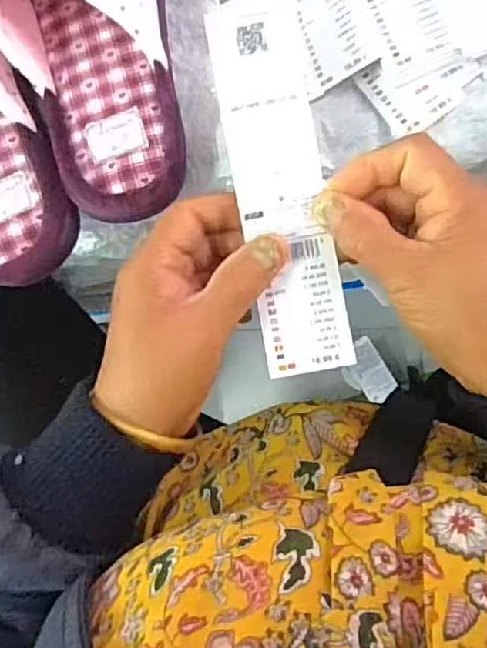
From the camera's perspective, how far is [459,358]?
28.5cm

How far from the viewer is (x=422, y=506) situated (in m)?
0.257

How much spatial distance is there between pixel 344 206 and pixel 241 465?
0.151 meters

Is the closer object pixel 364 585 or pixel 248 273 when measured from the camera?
pixel 364 585

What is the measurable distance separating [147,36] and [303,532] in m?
0.285

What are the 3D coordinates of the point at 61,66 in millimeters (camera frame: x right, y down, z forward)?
(-111, -158, 378)

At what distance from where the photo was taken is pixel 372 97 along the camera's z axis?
1.184 ft

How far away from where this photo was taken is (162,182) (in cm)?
35.8

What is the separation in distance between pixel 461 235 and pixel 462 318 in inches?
1.49

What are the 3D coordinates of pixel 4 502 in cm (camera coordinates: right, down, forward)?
(-11.3, 8.4, 29.4)

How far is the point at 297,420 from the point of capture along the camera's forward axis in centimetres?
34.7

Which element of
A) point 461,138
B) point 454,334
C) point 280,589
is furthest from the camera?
point 461,138

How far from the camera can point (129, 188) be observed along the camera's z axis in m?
0.360

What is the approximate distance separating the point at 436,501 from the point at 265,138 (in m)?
0.192

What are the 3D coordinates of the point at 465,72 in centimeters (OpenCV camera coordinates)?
(12.8, -14.4, 34.9)

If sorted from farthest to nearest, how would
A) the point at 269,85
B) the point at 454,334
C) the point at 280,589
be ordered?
the point at 269,85 > the point at 454,334 > the point at 280,589

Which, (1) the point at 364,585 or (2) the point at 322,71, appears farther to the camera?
(2) the point at 322,71

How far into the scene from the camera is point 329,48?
1.186 feet

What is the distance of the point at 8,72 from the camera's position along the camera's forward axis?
380 mm

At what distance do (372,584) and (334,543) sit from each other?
2.1 centimetres

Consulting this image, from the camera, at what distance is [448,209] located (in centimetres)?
27.9

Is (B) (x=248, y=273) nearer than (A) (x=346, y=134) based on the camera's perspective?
Yes

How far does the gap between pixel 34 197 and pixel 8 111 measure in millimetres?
52
